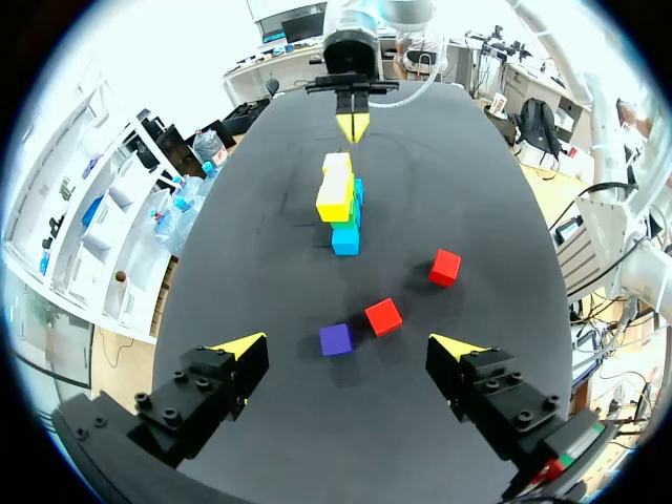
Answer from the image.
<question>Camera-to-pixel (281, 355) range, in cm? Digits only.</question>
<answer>24.6</answer>
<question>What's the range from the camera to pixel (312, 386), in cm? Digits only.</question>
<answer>22.5</answer>
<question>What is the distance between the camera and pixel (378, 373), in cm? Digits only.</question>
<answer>22.2</answer>
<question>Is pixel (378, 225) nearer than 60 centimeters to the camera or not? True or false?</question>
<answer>true</answer>
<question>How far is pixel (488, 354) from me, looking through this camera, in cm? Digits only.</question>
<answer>7.0</answer>
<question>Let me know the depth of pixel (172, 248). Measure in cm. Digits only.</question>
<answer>108.0</answer>
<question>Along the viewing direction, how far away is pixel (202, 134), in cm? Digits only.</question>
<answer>146.7</answer>
